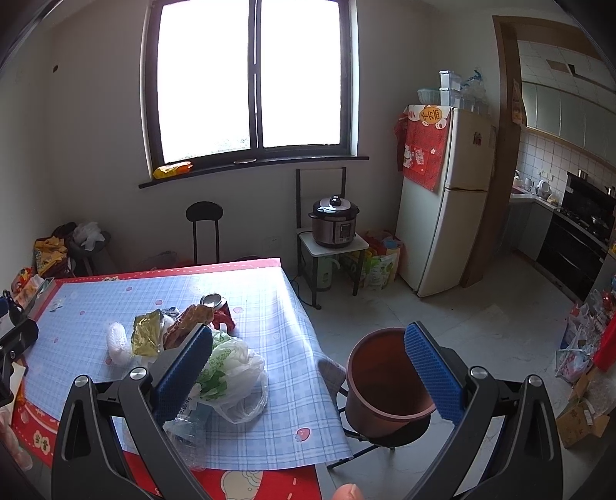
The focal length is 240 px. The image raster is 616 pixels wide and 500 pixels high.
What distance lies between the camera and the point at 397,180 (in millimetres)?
1737

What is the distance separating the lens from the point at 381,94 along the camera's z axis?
1345 mm

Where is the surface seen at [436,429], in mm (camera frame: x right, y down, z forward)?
(644, 861, 803)

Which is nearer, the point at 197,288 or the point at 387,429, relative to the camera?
the point at 387,429

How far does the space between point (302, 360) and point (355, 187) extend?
148.4cm

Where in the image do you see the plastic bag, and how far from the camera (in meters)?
(227, 369), 0.384 meters

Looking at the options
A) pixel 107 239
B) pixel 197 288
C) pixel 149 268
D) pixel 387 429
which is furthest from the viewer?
pixel 149 268

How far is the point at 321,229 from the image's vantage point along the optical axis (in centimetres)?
140.0

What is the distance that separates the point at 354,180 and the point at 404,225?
51.5cm

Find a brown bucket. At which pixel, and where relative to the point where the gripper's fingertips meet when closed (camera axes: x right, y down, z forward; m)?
[385,385], offset (0.235, 0.351, 0.479)

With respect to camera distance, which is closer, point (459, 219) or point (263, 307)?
point (263, 307)

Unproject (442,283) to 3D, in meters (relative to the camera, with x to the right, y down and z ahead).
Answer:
(1.048, 0.214, 1.616)

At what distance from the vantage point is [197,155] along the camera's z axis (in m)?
1.367

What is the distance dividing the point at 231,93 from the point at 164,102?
45.5 centimetres

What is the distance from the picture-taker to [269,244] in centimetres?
172.7

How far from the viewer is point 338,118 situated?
1.551 meters

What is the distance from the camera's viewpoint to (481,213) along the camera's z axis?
53.70 inches

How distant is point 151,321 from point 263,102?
1464 mm

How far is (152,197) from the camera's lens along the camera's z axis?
49.54 inches
